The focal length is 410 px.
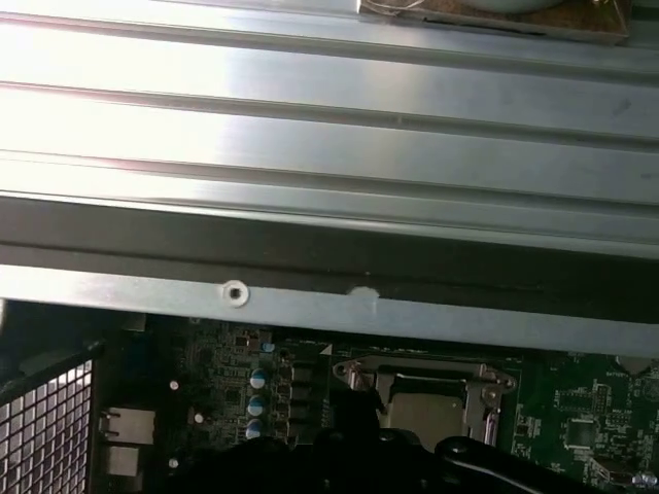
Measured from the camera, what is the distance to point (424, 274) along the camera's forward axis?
0.243 feet

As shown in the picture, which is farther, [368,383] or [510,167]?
[510,167]

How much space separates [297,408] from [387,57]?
0.211 meters

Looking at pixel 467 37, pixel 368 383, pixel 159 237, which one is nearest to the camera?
pixel 159 237

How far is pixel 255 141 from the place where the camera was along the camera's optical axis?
24.2 centimetres

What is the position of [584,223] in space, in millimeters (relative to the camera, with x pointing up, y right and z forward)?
(17, 156, 247)

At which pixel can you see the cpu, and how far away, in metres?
(425,414), 0.221 metres

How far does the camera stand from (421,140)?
0.247 metres

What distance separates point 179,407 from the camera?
0.225 m

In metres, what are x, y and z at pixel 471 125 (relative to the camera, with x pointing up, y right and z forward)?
(0.078, 0.087, 0.249)

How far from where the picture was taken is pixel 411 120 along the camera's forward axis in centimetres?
24.8

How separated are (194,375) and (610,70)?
0.307 meters

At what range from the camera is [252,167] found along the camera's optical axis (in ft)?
0.796

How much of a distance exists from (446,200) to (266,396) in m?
0.157

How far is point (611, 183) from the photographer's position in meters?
0.247

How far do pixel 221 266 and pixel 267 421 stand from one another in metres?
0.180

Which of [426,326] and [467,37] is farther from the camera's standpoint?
[467,37]

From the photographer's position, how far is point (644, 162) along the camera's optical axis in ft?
0.815
